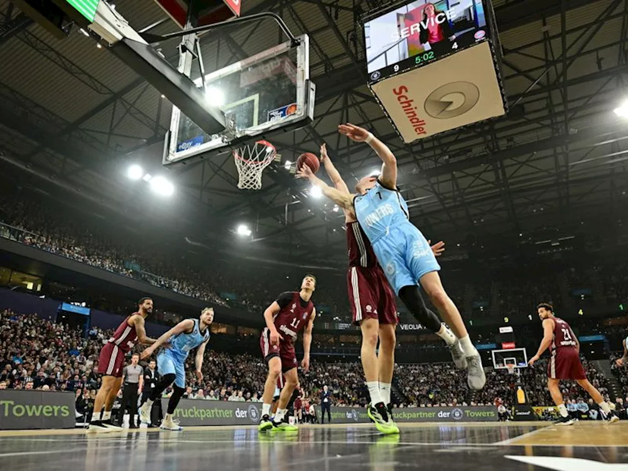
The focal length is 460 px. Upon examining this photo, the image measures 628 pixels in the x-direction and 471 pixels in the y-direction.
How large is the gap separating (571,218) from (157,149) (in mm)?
22712

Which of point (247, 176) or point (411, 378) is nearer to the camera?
point (247, 176)

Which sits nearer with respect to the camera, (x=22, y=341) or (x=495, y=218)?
(x=22, y=341)

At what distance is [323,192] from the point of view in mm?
4266

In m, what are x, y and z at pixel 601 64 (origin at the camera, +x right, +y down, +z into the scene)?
(8.88, -5.28, 14.07)

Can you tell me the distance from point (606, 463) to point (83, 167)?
65.7ft

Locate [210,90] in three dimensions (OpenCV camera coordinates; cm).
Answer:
(-161, -224, 707)

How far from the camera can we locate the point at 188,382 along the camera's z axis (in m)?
18.0

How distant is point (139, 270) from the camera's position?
76.6 feet

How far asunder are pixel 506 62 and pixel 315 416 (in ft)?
50.9

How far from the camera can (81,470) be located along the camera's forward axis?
1.53 metres

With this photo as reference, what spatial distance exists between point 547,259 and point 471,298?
6.21 meters

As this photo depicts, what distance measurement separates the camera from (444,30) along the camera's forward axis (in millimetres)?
6297

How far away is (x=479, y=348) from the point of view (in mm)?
32719

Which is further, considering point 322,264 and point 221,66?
point 322,264

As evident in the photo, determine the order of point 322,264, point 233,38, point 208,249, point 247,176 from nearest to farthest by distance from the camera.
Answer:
point 247,176, point 233,38, point 208,249, point 322,264

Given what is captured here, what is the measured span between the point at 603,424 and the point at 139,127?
50.9 ft

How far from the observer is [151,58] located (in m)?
5.42

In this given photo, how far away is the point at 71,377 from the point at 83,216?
1174cm

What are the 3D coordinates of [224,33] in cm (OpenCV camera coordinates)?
(-234, -529, 1195)

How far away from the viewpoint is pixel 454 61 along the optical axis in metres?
6.35

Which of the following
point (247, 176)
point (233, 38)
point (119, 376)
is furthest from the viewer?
point (233, 38)

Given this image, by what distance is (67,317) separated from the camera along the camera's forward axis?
2006cm
